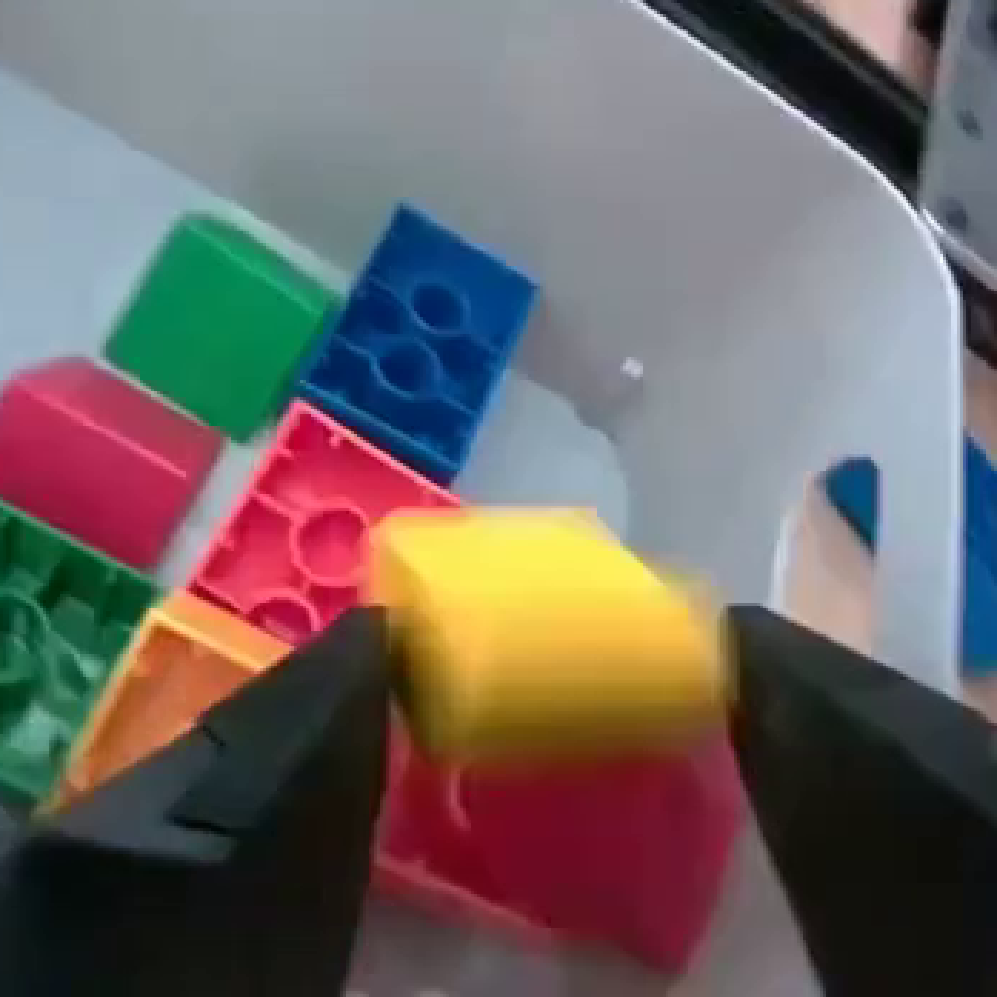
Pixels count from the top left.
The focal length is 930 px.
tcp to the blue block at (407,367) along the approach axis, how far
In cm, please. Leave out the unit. 6.5
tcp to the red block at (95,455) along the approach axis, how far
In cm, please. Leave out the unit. 3.6
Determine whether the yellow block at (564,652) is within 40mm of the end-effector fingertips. yes
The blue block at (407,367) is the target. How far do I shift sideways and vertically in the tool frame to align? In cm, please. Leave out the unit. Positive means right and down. (-2.1, -2.0)
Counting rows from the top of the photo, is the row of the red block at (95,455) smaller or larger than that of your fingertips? smaller
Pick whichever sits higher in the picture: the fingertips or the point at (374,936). the fingertips
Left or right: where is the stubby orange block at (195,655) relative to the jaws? left
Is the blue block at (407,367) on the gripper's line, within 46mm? yes
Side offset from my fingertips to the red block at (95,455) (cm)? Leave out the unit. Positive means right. -6.6
